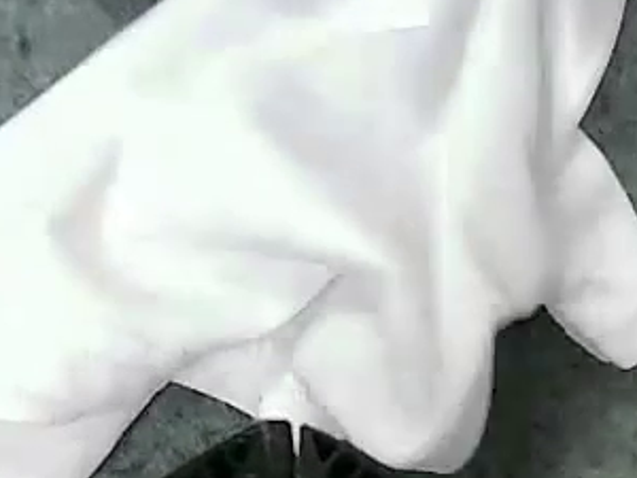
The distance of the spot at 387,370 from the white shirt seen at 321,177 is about 46 mm.
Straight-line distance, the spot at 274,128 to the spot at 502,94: 55 mm.
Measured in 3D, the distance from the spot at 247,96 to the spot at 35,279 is 64 mm.
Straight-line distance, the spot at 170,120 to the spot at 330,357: 66 mm.
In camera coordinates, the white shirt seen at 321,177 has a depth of 218 mm.
